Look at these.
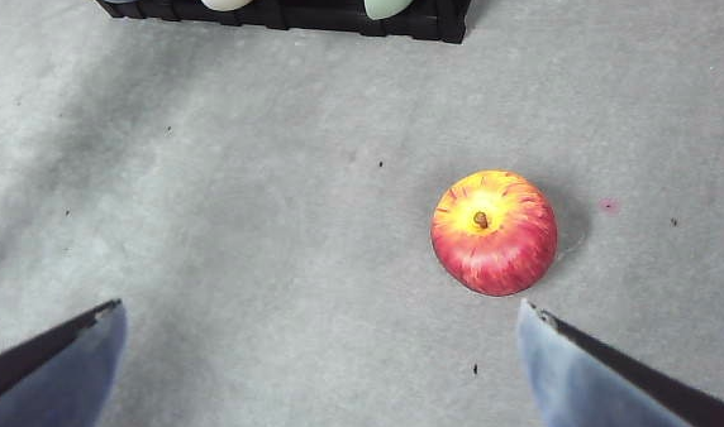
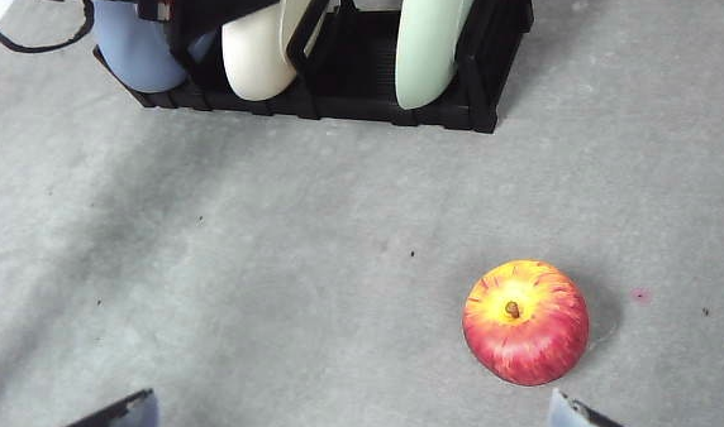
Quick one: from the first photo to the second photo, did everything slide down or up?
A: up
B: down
B: down

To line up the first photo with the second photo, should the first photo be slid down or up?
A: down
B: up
A: down

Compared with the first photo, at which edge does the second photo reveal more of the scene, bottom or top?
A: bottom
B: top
B: top

